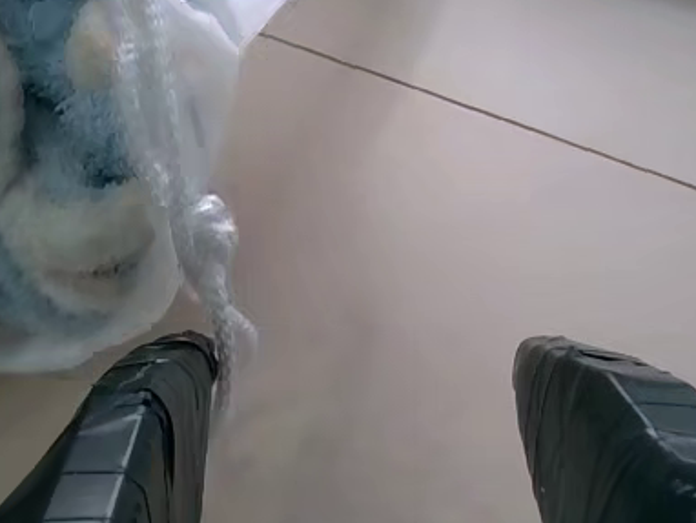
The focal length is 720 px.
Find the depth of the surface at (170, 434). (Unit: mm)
Approximately 72 mm.
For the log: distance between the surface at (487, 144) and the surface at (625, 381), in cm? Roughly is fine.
Approximately 14 cm.
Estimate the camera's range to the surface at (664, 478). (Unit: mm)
Approximately 65 mm.
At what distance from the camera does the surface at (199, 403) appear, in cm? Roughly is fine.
Approximately 9 cm.
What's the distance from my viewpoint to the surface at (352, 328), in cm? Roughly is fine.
Approximately 15 cm.
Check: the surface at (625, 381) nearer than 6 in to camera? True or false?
True.
